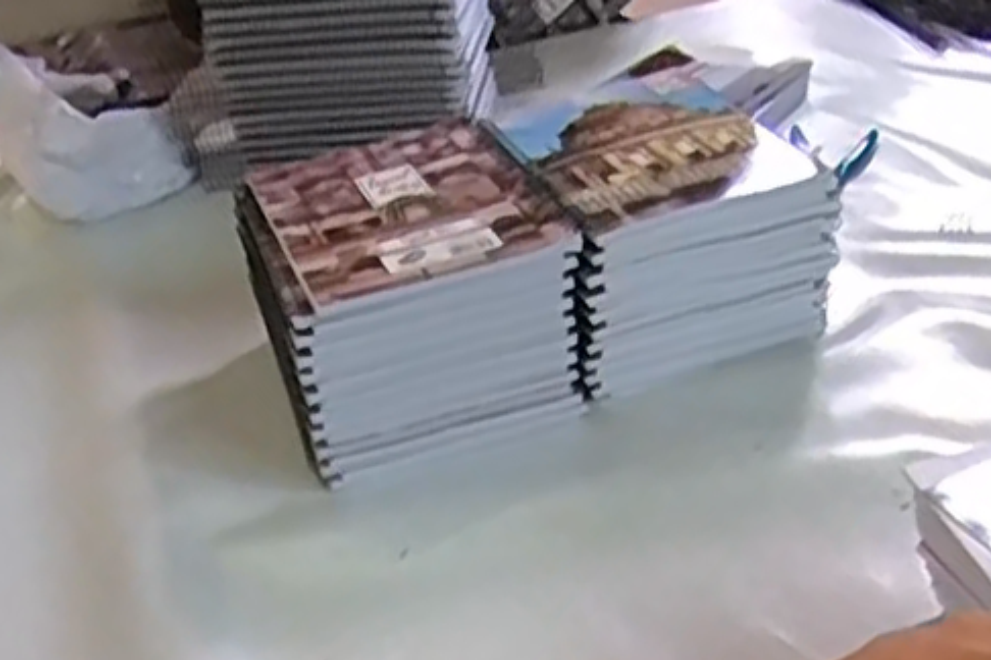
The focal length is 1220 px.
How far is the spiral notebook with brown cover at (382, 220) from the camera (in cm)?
71.3
